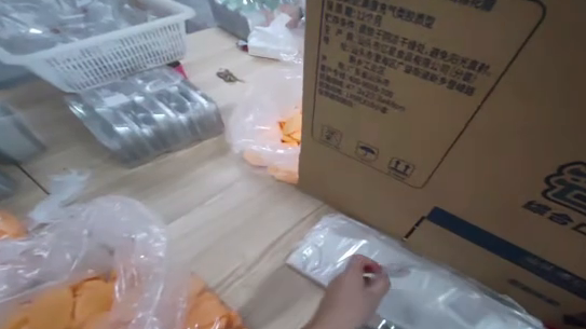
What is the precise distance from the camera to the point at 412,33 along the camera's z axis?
0.27 m

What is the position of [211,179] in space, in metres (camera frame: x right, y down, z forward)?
(-0.151, 0.038, 0.683)

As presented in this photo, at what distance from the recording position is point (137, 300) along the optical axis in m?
0.39

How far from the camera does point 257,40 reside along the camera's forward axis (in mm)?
954

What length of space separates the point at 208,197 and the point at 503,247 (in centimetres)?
49.4

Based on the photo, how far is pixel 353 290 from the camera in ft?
1.10

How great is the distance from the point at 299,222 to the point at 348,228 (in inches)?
3.45

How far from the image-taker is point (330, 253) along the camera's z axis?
1.747ft

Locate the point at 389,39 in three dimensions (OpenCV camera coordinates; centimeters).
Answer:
(8.5, -14.4, 28.6)

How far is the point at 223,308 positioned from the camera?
1.605 feet

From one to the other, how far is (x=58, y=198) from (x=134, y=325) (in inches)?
16.12

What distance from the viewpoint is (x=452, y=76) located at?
27.0 cm

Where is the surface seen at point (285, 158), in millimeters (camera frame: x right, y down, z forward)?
(-9, -14, 647)

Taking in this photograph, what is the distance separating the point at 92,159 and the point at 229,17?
26.66 inches

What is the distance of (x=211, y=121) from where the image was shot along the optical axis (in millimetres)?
723

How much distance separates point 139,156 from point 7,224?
0.23 metres

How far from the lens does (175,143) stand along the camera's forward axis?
70.5 centimetres
